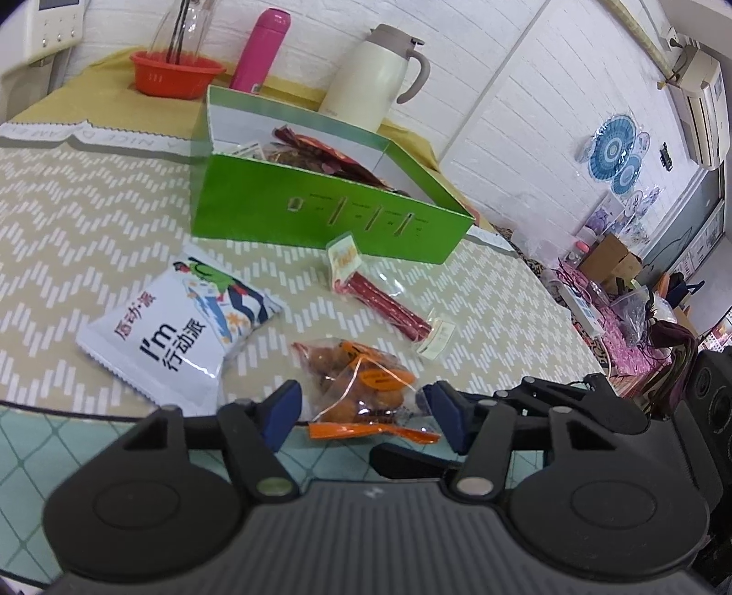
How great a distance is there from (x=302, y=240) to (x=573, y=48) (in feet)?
3.284

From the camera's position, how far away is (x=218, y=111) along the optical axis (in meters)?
0.317

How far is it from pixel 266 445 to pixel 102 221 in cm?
22.1

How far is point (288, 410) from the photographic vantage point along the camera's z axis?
0.120 meters

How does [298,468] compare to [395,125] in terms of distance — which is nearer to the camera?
[298,468]

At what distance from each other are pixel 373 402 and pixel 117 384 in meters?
0.127

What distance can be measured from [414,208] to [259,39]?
458 millimetres

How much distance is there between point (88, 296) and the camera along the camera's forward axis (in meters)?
0.142

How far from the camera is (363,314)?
257mm

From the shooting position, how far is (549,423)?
3.36 inches

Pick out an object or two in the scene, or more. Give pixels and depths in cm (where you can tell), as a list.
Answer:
- vacuum-sealed sausage pack (380, 298): 26.9 cm
- teal diamond mat (28, 462)
- white pillow pouch (179, 330): 13.8 cm
- green box (320, 215): 26.0 cm
- chevron tablecloth (92, 220): 17.4 cm

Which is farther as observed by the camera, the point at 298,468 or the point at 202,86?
the point at 202,86

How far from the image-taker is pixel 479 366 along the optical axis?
0.933 ft

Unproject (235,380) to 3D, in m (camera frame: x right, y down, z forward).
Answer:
(-0.074, 0.040, 0.164)

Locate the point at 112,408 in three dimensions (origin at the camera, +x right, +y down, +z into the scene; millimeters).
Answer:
(-122, 48, 116)

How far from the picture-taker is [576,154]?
3.155 ft

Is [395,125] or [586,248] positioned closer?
[395,125]

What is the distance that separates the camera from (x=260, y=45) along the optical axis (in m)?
0.438
